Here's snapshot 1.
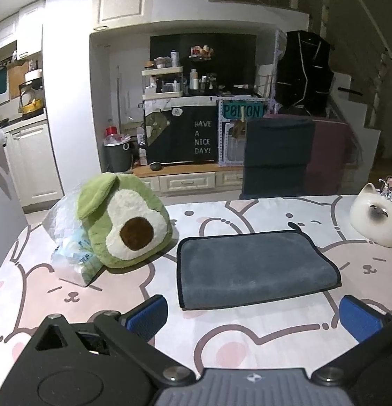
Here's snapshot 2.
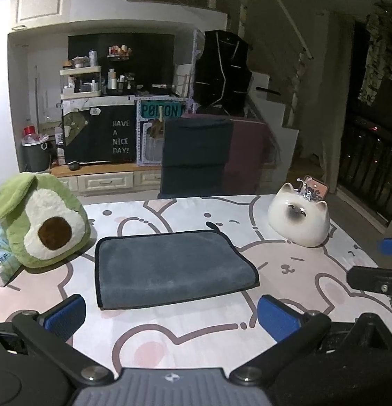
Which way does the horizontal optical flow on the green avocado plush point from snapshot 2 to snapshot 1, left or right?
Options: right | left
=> right
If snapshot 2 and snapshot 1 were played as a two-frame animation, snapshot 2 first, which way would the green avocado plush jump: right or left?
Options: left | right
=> right
